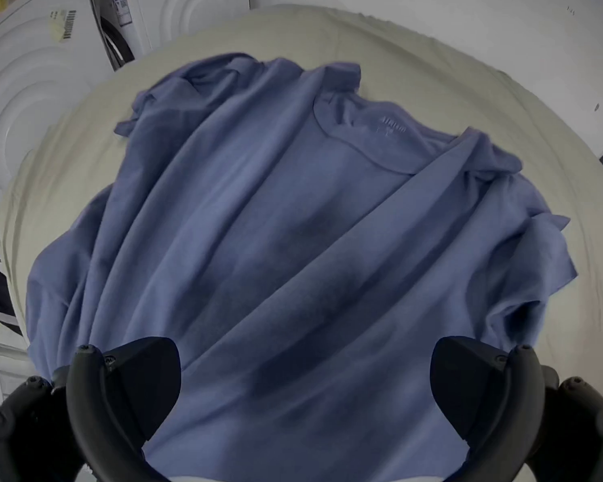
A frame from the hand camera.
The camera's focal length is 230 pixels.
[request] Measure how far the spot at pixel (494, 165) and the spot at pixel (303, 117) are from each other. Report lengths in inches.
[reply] About 7.4 in.
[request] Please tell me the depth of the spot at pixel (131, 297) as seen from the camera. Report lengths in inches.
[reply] About 5.7 in.
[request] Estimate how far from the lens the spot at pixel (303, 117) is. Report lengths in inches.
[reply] About 7.4 in.
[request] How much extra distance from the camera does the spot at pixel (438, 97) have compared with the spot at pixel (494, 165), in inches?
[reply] About 3.1 in.
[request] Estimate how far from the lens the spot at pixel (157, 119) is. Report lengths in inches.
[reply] About 6.7 in.
